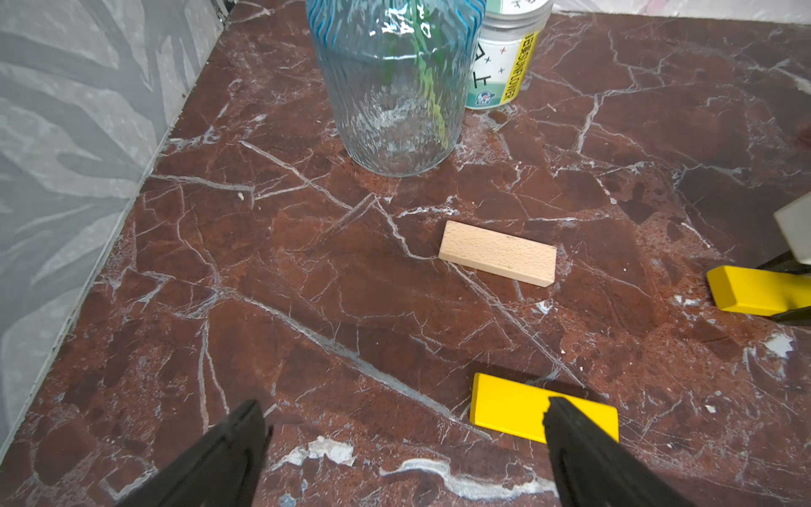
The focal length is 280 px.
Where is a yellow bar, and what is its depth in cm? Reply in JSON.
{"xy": [508, 405], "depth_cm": 18.6}
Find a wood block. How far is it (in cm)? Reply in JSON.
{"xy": [508, 256], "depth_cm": 22.6}
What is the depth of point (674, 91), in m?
0.308
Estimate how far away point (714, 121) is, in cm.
29.1
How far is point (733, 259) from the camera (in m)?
0.237
